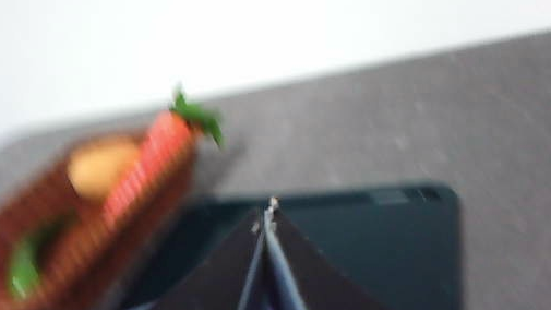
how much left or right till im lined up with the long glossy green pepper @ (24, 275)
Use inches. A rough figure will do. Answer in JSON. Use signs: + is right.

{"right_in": -8}

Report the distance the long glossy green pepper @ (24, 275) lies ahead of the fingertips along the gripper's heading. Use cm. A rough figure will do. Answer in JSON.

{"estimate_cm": 26}

